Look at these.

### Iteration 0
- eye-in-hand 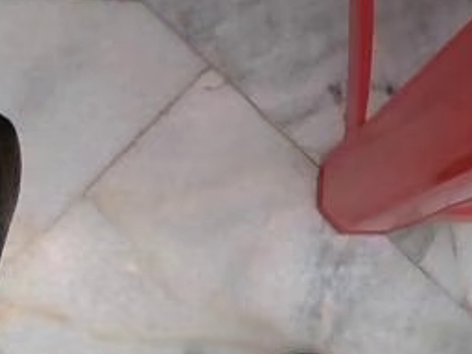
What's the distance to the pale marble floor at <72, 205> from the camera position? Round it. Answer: Approximately 67 cm.
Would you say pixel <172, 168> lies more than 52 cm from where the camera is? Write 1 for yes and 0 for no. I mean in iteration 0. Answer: 1

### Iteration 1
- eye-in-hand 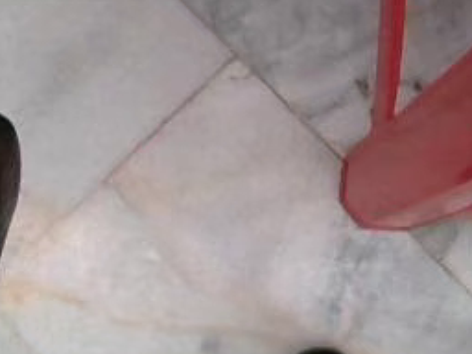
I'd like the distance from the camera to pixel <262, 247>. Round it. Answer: Approximately 66 cm.
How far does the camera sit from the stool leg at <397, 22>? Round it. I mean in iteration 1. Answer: Approximately 55 cm.
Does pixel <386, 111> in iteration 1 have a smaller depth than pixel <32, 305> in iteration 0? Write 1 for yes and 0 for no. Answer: 1
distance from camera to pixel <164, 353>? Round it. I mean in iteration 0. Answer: Approximately 66 cm.
